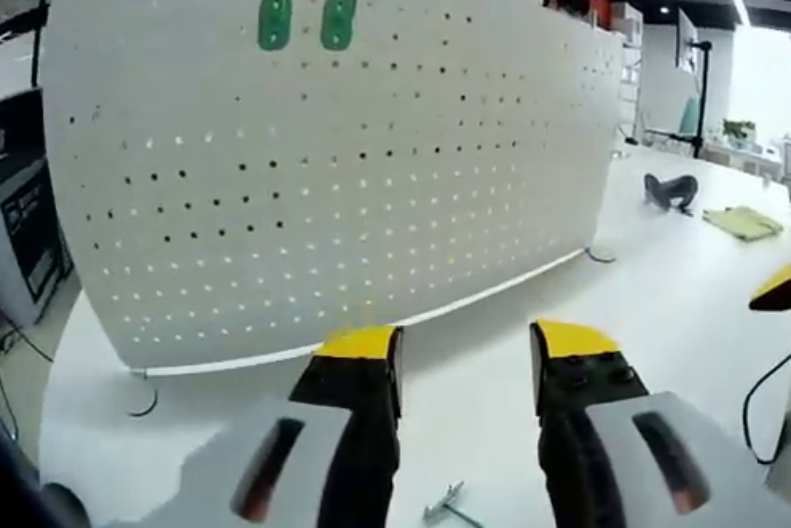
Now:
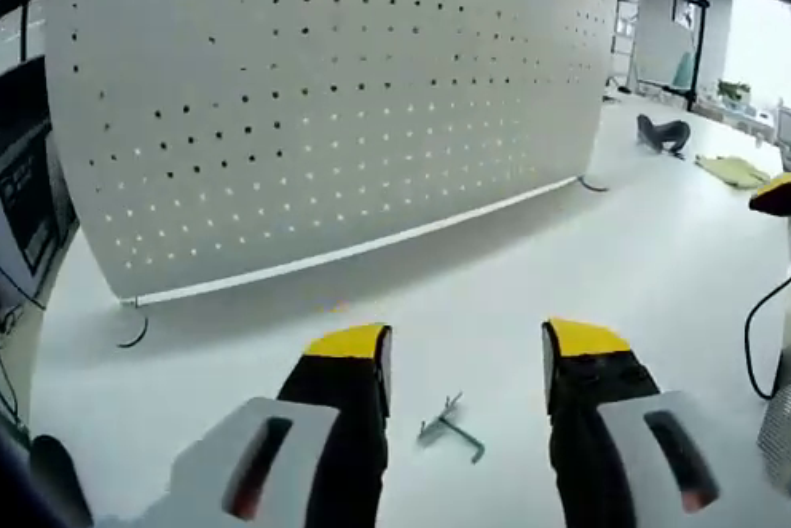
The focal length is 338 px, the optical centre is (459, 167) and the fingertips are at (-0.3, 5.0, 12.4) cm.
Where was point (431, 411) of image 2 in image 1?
[434, 496]
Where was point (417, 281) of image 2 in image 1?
[420, 373]
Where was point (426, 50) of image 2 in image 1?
[427, 140]
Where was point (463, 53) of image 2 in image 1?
[465, 142]
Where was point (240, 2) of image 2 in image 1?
[234, 99]
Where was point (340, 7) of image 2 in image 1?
[337, 104]
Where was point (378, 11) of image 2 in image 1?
[377, 107]
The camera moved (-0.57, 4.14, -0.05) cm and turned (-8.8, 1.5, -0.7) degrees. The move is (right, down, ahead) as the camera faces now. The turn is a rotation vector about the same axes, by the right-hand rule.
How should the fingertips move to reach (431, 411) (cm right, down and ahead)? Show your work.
Same point in image 1: (434, 496)
Lens distortion: too large to triangulate
Depth by eye ~ 18.9 cm
Right of the camera ~ -2.0 cm
Down from the camera ~ 16.9 cm
From the fingertips = (right, down, depth) - fingertips = (-2.0, 16.9, 18.9) - (-0.3, 5.0, 12.4) = (-1.7, 11.9, 6.5) cm
Between the fingers? no
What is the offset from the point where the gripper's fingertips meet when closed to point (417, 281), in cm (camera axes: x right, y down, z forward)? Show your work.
Same point in image 1: (420, 373)
Lens distortion: too large to triangulate
Depth by eye ~ 31.8 cm
Right of the camera ~ -4.2 cm
Down from the camera ~ 11.2 cm
From the fingertips = (right, down, depth) - fingertips = (-4.2, 11.2, 31.8) - (-0.3, 5.0, 12.4) = (-3.9, 6.2, 19.4) cm
Between the fingers? no
